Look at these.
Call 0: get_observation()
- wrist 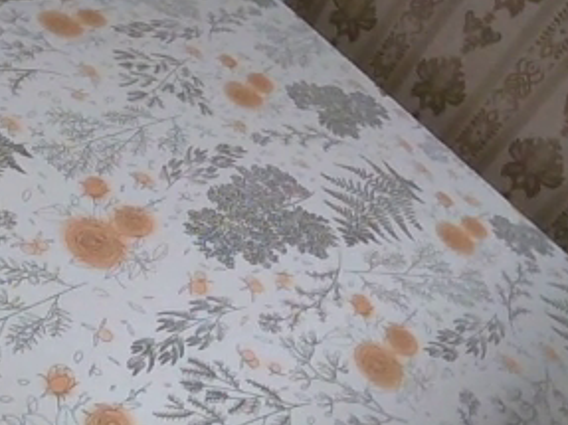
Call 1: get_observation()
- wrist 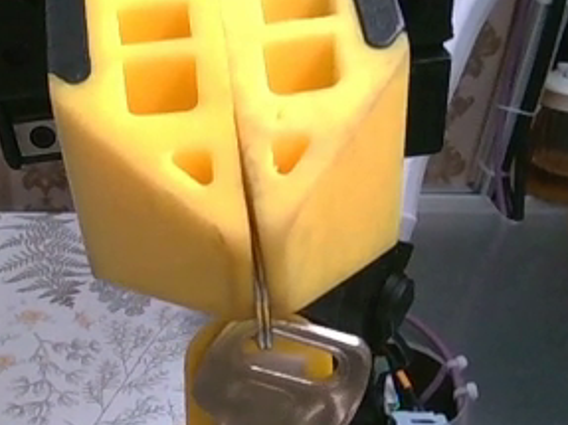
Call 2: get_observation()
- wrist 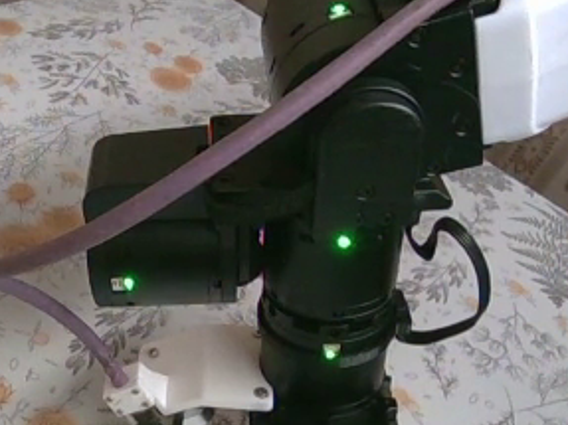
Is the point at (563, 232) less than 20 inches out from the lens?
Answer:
No.
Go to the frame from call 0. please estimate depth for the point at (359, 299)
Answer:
23.9 inches.
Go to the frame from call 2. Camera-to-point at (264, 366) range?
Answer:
13.7 inches.
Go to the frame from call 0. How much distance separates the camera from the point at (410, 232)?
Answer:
28.1 inches.
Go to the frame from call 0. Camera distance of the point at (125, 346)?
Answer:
18.1 inches.
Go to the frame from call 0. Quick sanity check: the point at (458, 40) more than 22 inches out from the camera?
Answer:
Yes.
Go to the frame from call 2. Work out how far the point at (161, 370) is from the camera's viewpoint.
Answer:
14.2 inches.
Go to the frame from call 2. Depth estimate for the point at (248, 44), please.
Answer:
33.1 inches.
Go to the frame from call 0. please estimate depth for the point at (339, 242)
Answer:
25.6 inches.
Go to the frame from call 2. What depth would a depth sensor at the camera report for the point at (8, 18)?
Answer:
28.0 inches.
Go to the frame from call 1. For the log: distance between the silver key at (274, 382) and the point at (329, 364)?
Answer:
0.3 inches.
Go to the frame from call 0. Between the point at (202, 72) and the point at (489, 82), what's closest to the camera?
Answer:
The point at (202, 72).
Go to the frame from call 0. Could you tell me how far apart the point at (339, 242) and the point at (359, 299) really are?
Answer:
2.4 inches.
